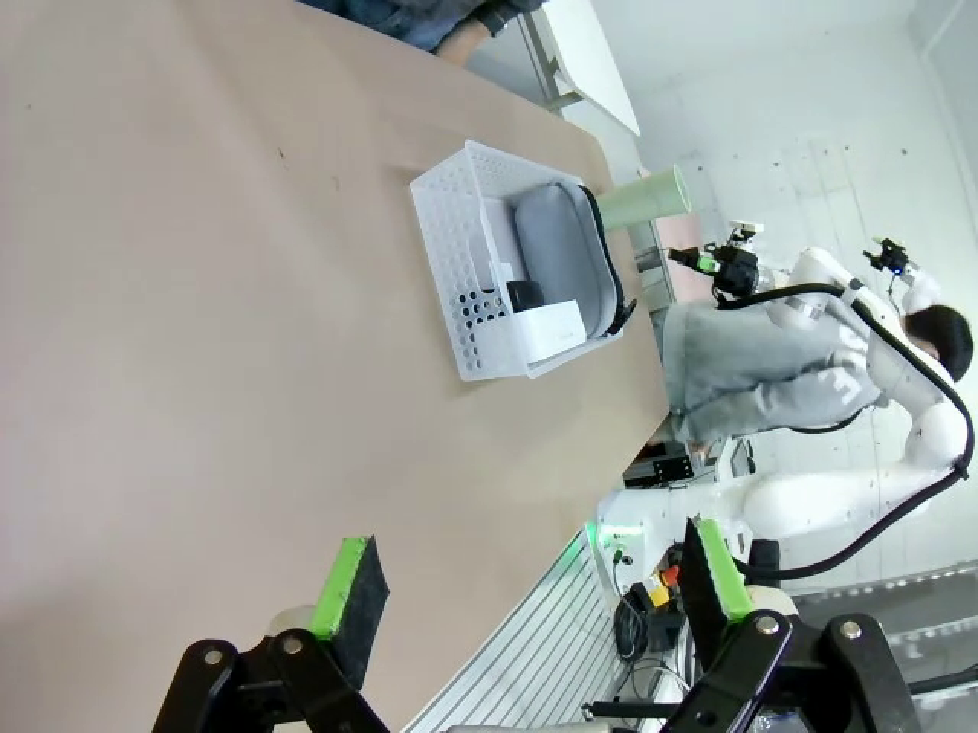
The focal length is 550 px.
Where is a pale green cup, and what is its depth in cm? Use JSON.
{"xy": [657, 197], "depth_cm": 88.5}
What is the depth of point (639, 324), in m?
1.005
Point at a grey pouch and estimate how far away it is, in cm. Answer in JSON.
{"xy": [558, 217], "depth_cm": 62.5}
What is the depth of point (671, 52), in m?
2.543
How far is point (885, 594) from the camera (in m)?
2.376
